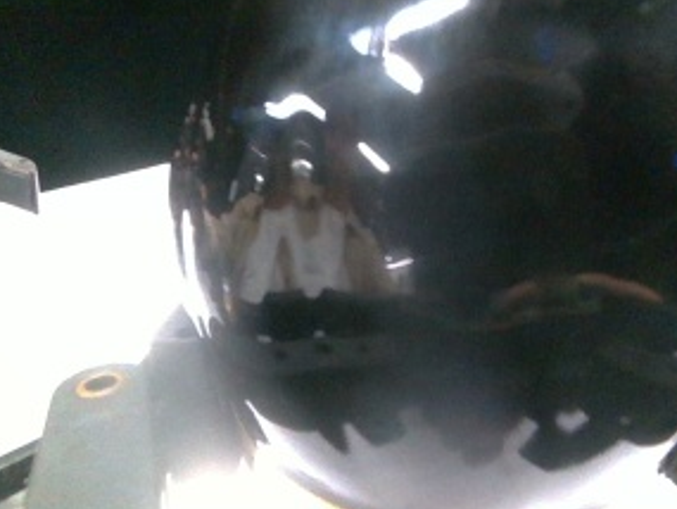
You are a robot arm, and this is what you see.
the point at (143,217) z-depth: 39.8 cm
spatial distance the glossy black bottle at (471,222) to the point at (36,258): 37.5 cm
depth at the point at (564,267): 4.8 cm
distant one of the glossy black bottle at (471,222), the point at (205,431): the point at (205,431)
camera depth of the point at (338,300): 5.3 cm
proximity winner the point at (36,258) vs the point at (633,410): the point at (633,410)
